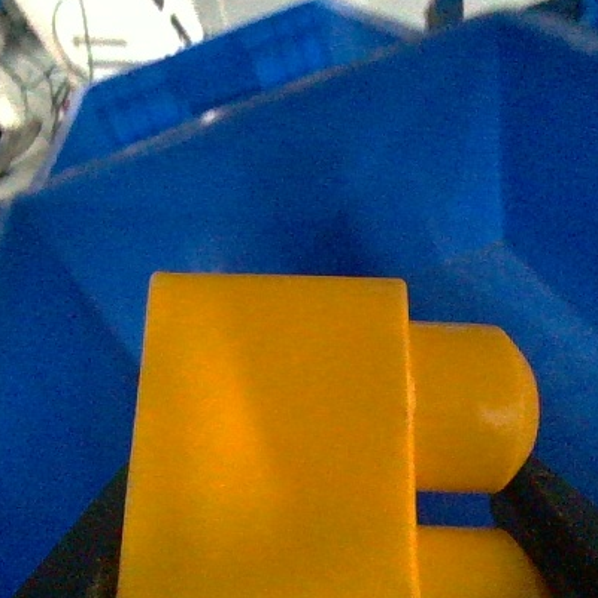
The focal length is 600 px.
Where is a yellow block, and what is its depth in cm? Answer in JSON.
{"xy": [278, 489], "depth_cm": 7.2}
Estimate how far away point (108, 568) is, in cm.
6.8
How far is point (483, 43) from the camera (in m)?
0.377
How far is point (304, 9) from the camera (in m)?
0.707
